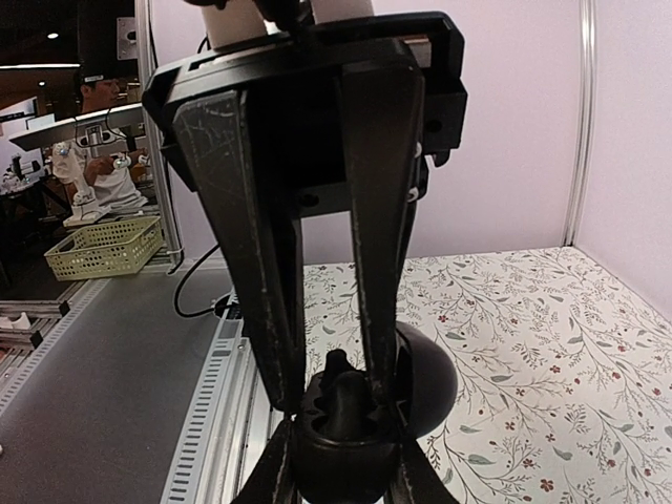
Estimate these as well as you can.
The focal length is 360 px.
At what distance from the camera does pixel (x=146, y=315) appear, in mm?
It's roughly 610 mm from the lens.
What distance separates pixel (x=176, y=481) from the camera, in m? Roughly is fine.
Around 0.31 m.
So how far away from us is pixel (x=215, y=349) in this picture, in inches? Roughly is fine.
Roughly 21 in from the viewpoint.
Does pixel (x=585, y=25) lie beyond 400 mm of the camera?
Yes.
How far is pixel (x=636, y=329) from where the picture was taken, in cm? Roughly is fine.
Maybe 48 cm.
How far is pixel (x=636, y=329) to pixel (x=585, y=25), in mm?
The distance is about 706 mm.
